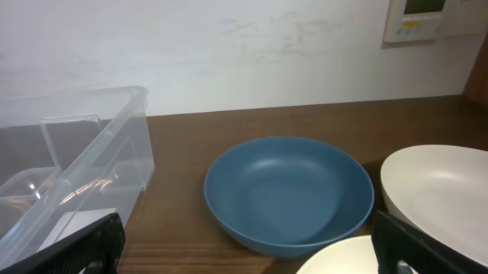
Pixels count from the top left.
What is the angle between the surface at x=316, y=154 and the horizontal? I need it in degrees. 60
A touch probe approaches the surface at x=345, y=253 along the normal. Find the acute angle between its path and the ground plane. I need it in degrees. 23
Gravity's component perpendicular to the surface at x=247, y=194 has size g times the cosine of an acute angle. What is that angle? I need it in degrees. 7
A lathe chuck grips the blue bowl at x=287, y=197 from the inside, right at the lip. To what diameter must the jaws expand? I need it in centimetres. 19.1
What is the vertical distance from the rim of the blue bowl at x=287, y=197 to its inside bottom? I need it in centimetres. 4.5
